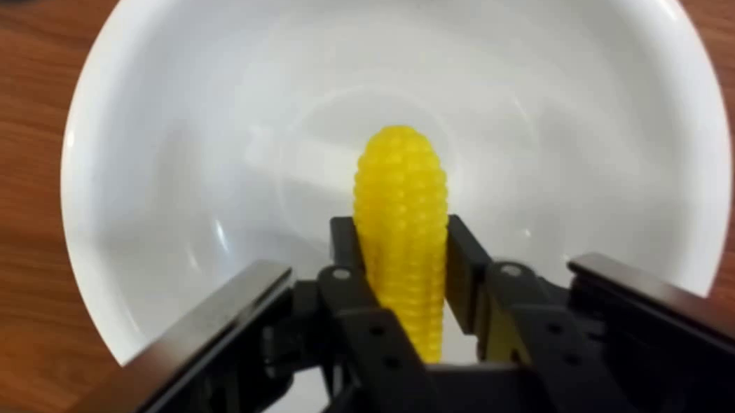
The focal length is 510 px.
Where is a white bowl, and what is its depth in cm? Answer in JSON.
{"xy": [257, 80], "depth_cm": 22.0}
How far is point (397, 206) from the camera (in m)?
0.155
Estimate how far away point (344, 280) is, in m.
0.124
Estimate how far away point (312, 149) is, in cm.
23.1
